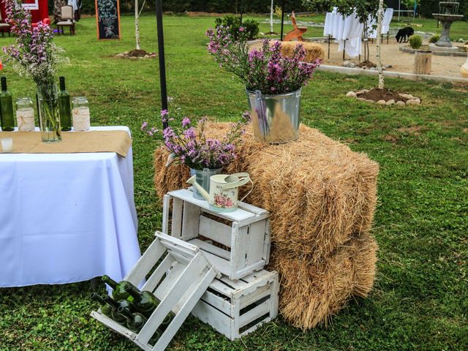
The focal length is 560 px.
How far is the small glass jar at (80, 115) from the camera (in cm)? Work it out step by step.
Opposite edges: (80, 96), (81, 131)
Physical span: about 23.4 cm
Span in the image = sqrt((81 - 80)^2 + (131 - 96)^2) = 35 px
Depth = focal length * physical span / span in the image = 560 * 23.4 / 35 = 374.4 cm
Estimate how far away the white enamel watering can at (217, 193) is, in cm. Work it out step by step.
Opposite edges: (188, 183), (251, 180)
Physical span: about 34.6 cm
Span in the image = sqrt((251 - 188)^2 + (183 - 180)^2) = 63 px
Depth = focal length * physical span / span in the image = 560 * 34.6 / 63 = 307.6 cm
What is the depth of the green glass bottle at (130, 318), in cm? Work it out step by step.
Opposite edges: (117, 308), (143, 325)
Physical span: about 16.1 cm
Span in the image = sqrt((143 - 117)^2 + (325 - 308)^2) = 31 px
Depth = focal length * physical span / span in the image = 560 * 16.1 / 31 = 290.8 cm
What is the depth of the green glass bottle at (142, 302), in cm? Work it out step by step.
Opposite edges: (123, 286), (155, 308)
Physical span: about 20.8 cm
Span in the image = sqrt((155 - 123)^2 + (308 - 286)^2) = 39 px
Depth = focal length * physical span / span in the image = 560 * 20.8 / 39 = 298.7 cm
